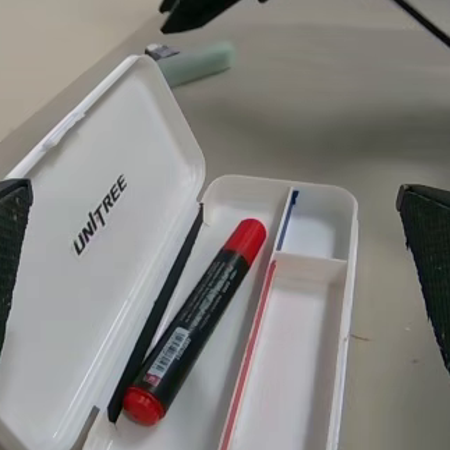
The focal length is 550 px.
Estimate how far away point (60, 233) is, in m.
0.219
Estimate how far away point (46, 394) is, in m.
0.193
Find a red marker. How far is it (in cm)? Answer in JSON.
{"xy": [166, 369], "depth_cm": 21.5}
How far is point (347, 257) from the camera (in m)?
0.275
